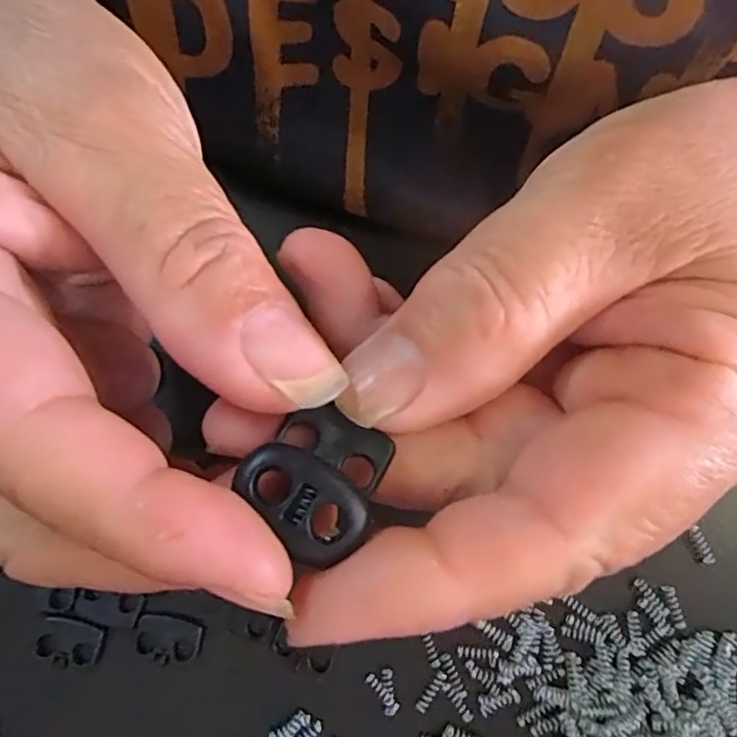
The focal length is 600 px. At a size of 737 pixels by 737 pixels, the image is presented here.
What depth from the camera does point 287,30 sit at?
0.157 metres

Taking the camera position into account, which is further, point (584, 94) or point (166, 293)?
point (584, 94)

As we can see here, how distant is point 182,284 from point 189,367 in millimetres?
12

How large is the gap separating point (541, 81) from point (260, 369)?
0.356 ft

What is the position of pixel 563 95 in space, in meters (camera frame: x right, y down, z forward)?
(0.048, -0.068, 0.148)

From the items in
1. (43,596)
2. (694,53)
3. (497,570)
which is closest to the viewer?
(497,570)

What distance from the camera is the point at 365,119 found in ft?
0.571

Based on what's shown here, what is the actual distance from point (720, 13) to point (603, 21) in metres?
0.023

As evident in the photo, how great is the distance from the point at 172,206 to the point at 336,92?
0.321ft

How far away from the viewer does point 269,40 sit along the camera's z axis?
15.8cm

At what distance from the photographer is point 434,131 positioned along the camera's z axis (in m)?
0.176

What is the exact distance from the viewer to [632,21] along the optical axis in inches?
5.17

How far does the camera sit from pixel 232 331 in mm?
89

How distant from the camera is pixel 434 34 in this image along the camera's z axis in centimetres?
14.6

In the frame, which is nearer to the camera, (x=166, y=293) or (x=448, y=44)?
(x=166, y=293)

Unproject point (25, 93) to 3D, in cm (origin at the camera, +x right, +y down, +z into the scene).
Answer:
(-5.3, -4.2, 9.2)

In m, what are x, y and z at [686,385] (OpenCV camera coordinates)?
(0.045, 0.002, 0.084)

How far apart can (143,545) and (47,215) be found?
5.4 cm

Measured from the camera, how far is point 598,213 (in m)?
0.096

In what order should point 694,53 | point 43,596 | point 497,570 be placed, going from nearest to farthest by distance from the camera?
point 497,570, point 694,53, point 43,596

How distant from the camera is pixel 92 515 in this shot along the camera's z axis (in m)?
0.075

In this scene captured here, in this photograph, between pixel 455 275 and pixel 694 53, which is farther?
pixel 694 53
